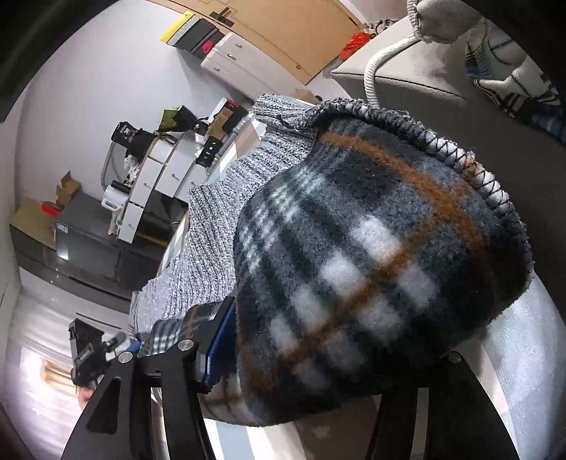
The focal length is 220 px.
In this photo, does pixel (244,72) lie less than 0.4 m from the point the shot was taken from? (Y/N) N
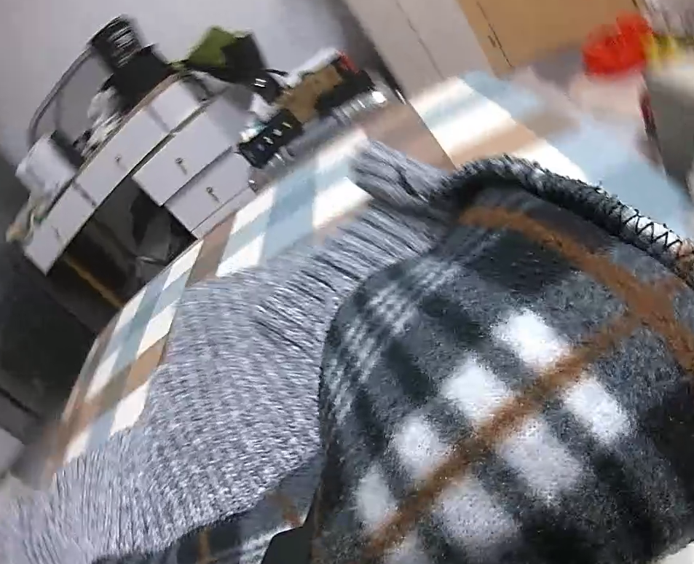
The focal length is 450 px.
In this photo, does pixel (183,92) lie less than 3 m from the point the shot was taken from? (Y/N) Y
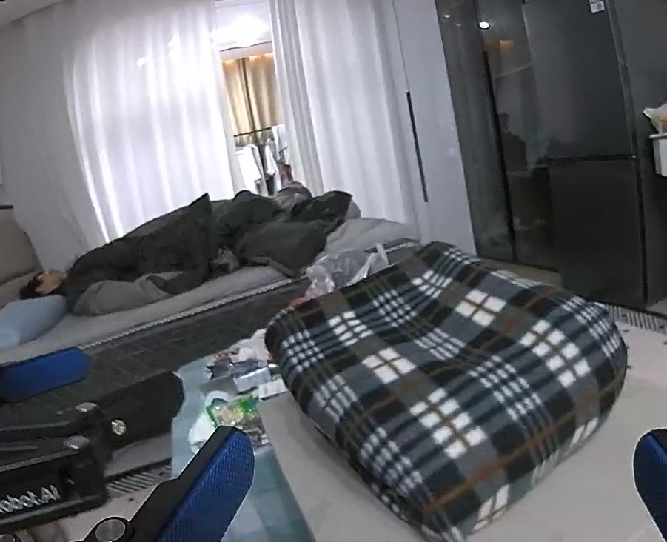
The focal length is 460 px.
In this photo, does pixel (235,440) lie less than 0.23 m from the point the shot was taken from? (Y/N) Y
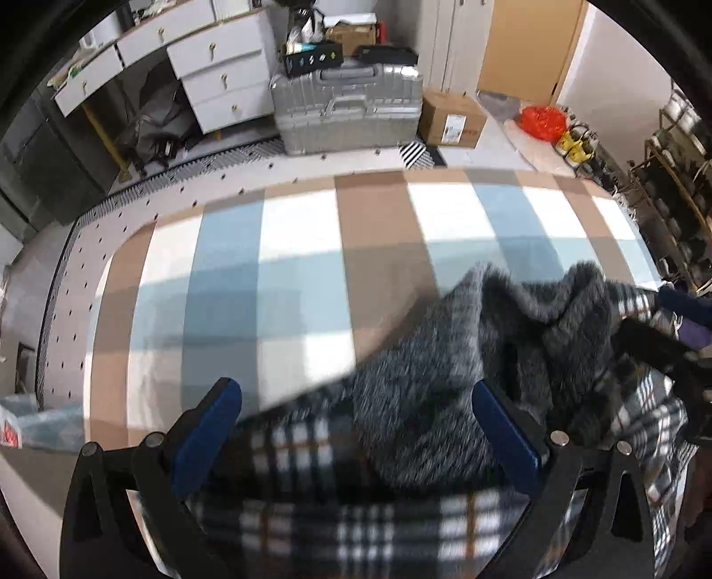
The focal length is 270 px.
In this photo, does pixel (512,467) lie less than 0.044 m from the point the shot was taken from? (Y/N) N
